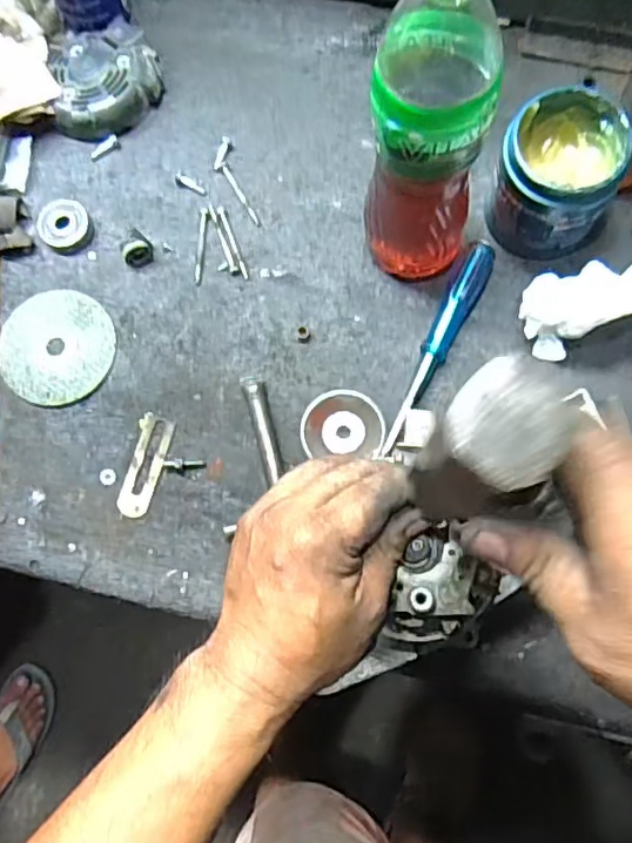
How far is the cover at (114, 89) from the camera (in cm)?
62.2
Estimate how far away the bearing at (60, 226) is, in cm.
59.1
